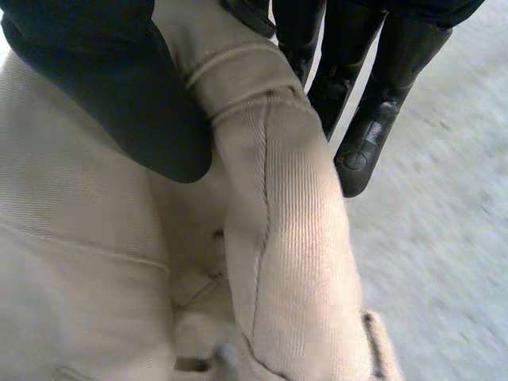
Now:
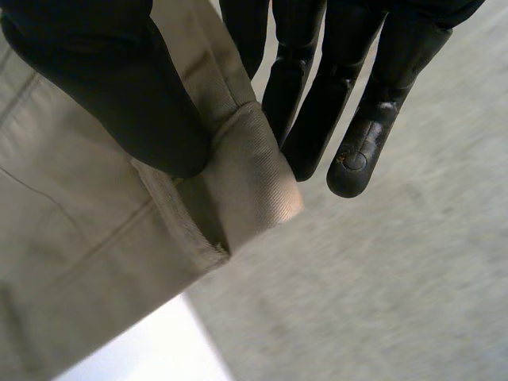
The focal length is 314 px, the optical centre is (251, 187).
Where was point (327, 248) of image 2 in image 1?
[498, 271]
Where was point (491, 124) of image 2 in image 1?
out of view
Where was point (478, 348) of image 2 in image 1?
out of view
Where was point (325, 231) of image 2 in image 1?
[493, 246]
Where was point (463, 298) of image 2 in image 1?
out of view
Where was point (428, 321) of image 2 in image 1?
out of view
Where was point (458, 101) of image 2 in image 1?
out of view
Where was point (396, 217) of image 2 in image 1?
out of view
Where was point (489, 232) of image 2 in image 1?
out of view
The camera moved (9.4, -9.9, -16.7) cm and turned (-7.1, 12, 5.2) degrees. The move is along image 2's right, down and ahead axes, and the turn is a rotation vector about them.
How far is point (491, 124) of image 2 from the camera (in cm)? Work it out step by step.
In image 1: out of view, so can't triangulate
Depth ≈ 62.0 cm
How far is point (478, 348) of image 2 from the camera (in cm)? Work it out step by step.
In image 1: out of view, so can't triangulate
Depth ≈ 59.6 cm
